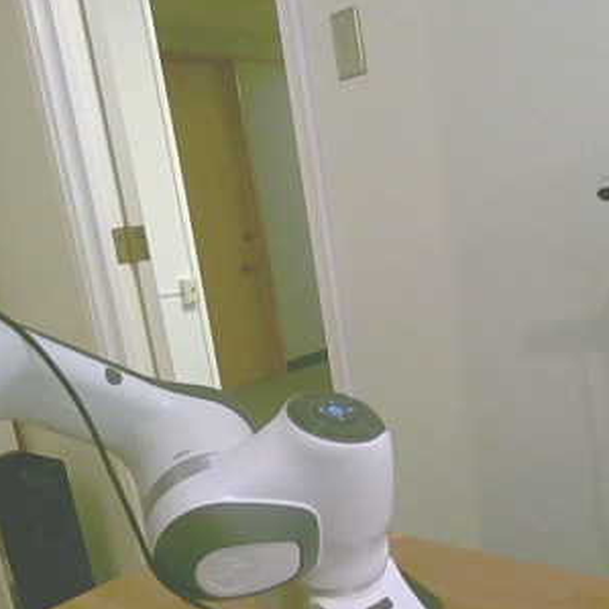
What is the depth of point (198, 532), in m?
0.51
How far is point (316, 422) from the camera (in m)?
0.54
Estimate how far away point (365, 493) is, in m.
0.55
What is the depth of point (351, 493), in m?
0.54
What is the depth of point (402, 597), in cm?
61.1
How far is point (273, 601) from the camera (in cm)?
70.1
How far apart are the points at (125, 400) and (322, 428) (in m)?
0.15
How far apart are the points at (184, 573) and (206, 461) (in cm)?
7.6
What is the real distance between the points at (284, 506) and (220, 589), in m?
0.07
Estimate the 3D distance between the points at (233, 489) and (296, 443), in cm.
5.1
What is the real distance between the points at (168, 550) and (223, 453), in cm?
7.5
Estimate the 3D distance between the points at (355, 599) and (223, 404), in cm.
18.1
